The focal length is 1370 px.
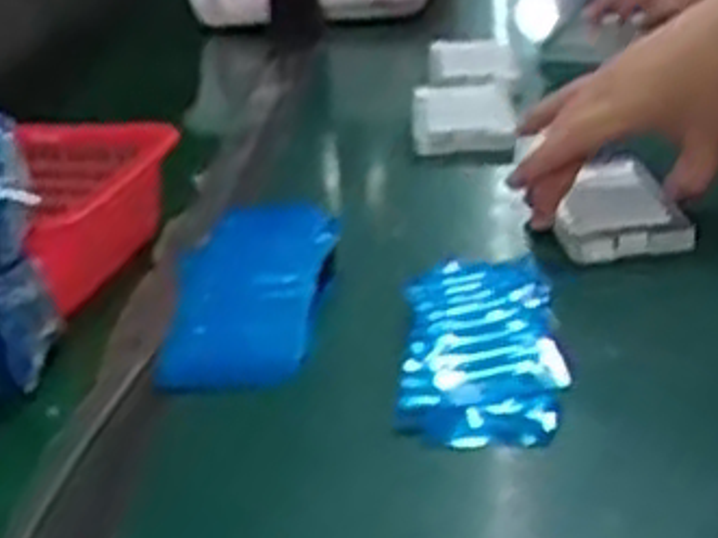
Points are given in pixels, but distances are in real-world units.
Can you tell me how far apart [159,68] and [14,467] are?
72.8cm

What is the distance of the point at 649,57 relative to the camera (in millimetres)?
831

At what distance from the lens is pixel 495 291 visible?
61.3 centimetres

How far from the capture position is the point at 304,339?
63.8 cm

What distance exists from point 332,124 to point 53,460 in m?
0.61

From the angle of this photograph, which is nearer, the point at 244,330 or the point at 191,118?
the point at 244,330

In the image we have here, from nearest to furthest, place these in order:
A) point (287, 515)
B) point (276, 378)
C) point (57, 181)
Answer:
point (287, 515) < point (276, 378) < point (57, 181)

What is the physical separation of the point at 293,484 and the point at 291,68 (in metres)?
0.59

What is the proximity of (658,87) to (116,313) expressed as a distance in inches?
14.61

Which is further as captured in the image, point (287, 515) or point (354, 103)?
point (354, 103)

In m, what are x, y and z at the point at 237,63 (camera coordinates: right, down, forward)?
(-0.106, -0.179, 1.200)

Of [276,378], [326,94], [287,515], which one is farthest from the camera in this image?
[326,94]

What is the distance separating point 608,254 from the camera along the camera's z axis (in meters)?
0.72

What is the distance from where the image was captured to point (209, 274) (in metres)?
0.71

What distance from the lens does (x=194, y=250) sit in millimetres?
749

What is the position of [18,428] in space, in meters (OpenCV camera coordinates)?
(-0.160, 0.075, 0.644)

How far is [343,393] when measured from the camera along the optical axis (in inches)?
24.05

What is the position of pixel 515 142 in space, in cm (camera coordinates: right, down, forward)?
(9.7, -7.9, 84.4)

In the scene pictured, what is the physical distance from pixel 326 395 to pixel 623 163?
26.4 centimetres

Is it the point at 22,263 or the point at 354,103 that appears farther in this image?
the point at 354,103

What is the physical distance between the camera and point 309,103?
1.12 m

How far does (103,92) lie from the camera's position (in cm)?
138.6

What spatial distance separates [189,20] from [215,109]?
0.270 ft
